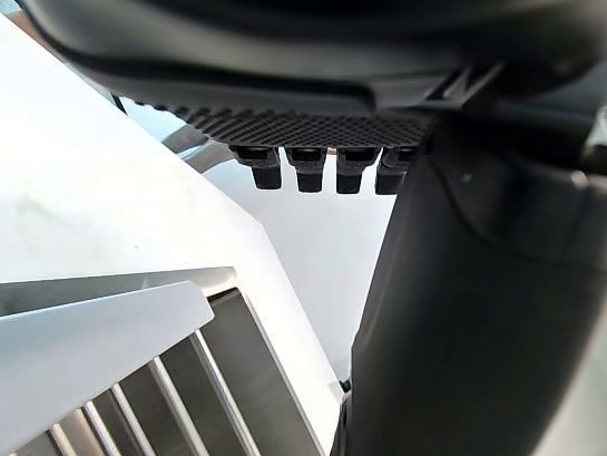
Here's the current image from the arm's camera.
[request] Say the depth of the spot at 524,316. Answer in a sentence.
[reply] Looking through the camera, the spot at 524,316 is about 4.8 cm away.
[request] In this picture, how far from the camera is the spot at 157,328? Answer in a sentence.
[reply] The estimated depth of the spot at 157,328 from the camera is 16.3 cm.
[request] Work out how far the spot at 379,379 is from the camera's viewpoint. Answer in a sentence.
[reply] The distance from the camera to the spot at 379,379 is 6.3 cm.
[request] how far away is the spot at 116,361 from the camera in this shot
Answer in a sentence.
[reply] In this image, the depth of the spot at 116,361 is roughly 12.6 cm.
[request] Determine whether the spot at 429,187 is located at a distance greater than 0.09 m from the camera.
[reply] No.
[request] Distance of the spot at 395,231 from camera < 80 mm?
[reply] Yes.
